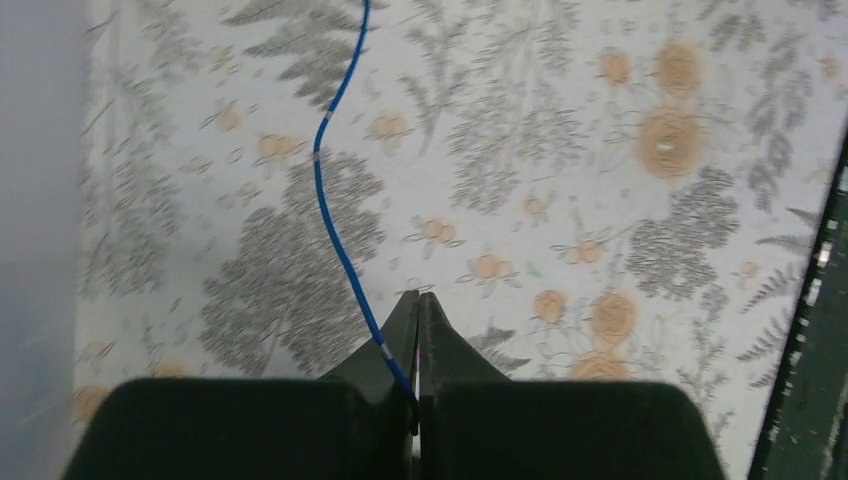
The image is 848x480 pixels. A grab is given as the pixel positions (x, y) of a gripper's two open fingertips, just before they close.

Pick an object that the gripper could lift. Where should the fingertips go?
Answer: [[314, 252], [361, 234]]

